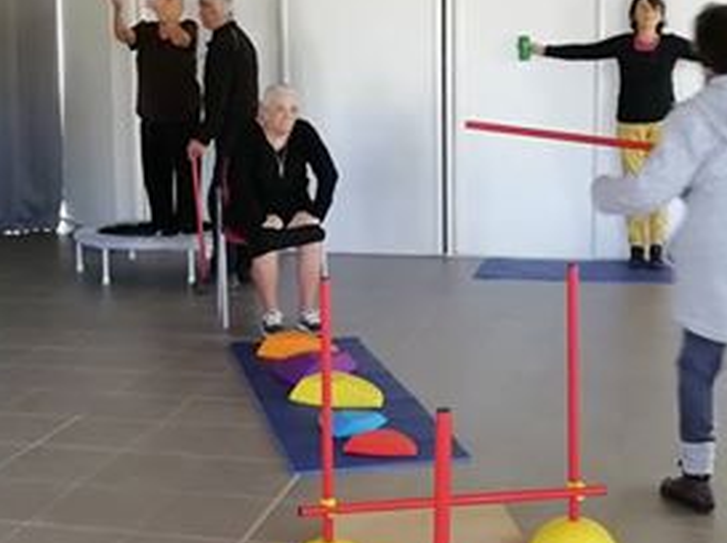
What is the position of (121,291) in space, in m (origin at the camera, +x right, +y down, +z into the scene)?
(-1.29, 0.10, 7.23)

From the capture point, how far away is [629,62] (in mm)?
7385

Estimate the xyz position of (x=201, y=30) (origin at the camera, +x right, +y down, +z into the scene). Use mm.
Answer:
(-995, -1477, 8253)

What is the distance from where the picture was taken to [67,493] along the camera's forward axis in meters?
4.10

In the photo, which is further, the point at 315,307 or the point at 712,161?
the point at 315,307

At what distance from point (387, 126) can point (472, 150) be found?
542mm

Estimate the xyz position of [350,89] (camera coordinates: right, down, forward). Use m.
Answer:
(-0.08, -1.12, 8.27)

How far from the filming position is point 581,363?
18.3ft

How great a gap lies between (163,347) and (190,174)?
188 cm

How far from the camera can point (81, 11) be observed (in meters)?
8.71

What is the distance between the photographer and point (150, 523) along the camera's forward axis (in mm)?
3846

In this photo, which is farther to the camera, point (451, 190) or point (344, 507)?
point (451, 190)

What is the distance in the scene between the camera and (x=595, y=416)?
481 centimetres

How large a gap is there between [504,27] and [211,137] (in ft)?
6.52

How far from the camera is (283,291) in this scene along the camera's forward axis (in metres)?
6.90

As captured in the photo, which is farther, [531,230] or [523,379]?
[531,230]

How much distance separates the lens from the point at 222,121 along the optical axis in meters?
6.93

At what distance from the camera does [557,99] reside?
314 inches

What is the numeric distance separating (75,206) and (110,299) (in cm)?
214

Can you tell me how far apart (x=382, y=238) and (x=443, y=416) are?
243 inches

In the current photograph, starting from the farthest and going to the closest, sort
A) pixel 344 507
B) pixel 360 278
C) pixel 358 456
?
pixel 360 278
pixel 358 456
pixel 344 507

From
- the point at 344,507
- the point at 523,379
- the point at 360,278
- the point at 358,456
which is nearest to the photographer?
the point at 344,507

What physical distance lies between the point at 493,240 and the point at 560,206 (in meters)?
0.46
